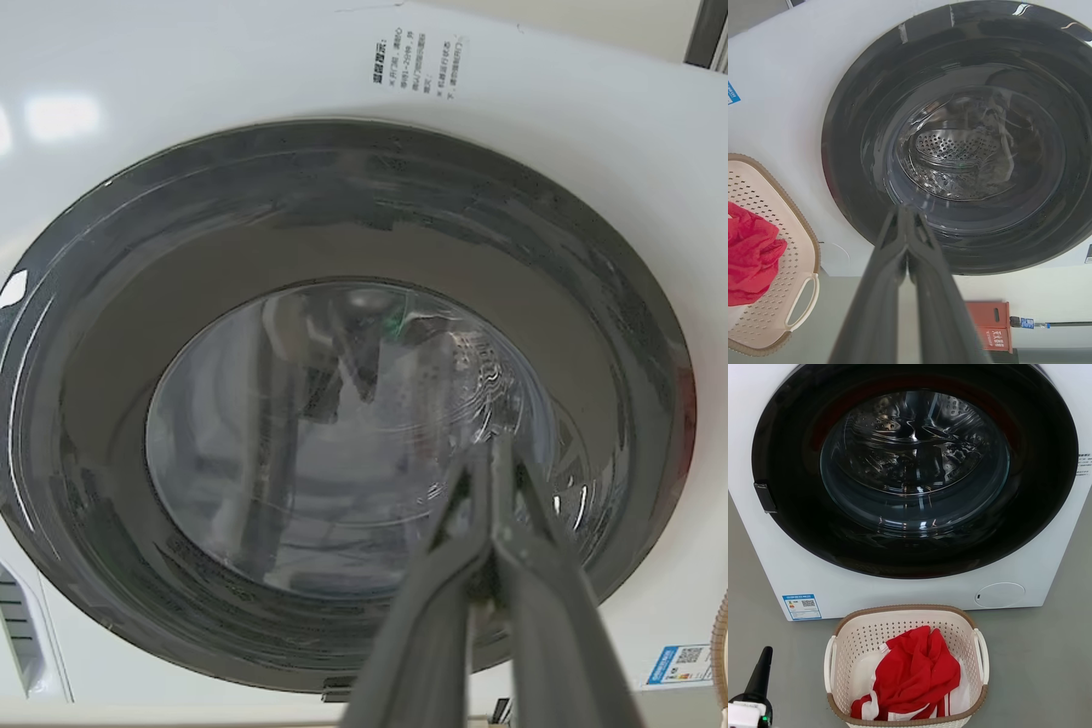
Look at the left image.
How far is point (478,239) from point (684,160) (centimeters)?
~15.1 centimeters
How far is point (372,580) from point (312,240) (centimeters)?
~32.7 centimeters
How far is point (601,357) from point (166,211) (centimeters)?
~28.1 centimeters
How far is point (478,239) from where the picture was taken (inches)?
~14.0 inches
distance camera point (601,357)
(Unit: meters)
~0.395 meters
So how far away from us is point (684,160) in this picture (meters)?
~0.365 meters
